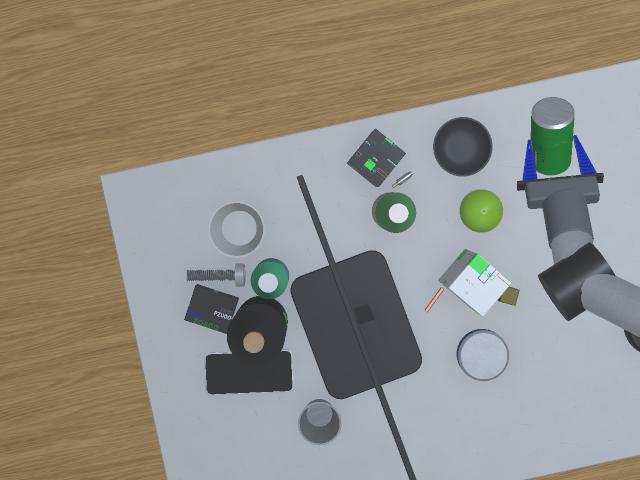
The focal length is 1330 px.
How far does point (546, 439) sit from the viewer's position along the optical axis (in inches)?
88.69

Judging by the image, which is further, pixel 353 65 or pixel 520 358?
pixel 353 65

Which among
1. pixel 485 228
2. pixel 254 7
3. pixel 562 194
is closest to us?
pixel 562 194

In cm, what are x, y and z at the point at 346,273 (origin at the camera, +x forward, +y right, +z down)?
(223.0, 4.4, 5.6)

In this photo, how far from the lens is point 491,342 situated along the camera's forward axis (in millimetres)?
2211

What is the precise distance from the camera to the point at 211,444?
2.250 metres

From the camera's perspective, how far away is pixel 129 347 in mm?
2982

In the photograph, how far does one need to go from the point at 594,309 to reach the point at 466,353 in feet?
1.183

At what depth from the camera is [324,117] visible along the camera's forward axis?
296.5cm

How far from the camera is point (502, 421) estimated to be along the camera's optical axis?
225.1 centimetres

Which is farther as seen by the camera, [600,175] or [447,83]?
[447,83]

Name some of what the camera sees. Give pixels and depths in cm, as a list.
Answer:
- phone (246, 377): 223.8 cm
- bottle (258, 331): 195.2 cm

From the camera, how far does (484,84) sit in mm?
2965

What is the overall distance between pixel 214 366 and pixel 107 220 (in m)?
0.833

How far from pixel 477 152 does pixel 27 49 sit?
1.200 m

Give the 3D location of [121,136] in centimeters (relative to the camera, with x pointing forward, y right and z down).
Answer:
(296.4, -44.2, -23.0)

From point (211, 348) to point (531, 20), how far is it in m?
1.179

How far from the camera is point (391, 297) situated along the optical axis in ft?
7.324
